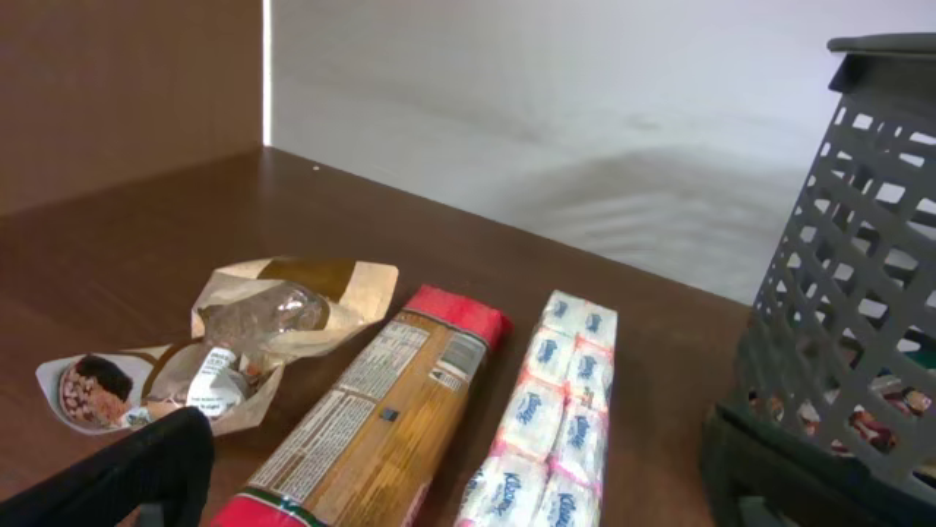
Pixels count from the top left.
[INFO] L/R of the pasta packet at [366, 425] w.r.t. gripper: left
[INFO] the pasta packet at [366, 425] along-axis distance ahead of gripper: 13.2 centimeters
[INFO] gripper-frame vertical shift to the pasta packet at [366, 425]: 13.0 centimeters down
